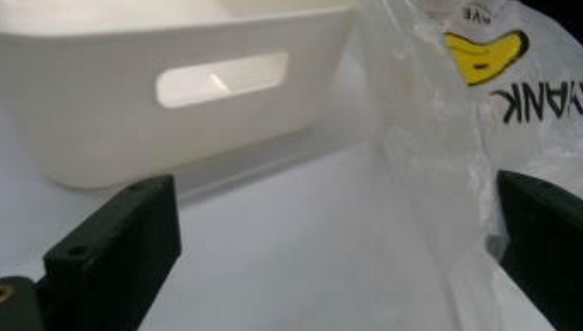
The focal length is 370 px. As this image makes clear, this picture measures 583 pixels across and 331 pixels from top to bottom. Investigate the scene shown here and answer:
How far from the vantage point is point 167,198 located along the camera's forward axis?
0.302 feet

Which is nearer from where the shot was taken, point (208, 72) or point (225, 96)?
point (225, 96)

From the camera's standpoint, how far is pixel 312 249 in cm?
19.7

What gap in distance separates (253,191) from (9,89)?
0.403 ft

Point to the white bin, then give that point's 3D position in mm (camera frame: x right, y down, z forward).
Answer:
(145,74), at (-61, -38, 154)

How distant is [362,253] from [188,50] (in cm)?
13.5

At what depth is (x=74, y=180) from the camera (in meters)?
0.185

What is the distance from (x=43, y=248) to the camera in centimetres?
17.2

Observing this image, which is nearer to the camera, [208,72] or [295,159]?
[295,159]

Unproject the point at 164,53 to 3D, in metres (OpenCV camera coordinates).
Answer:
(-0.052, -0.046, 0.151)

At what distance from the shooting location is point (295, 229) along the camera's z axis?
0.671 feet

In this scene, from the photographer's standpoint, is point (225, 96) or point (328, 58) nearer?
point (225, 96)

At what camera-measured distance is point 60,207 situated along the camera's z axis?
0.614 feet

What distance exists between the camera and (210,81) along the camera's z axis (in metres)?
0.281

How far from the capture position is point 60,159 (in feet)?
0.567

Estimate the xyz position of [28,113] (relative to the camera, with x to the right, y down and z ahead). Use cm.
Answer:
(-10.8, -2.1, 15.2)

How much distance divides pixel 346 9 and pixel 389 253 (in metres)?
0.134

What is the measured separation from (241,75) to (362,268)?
0.177 meters
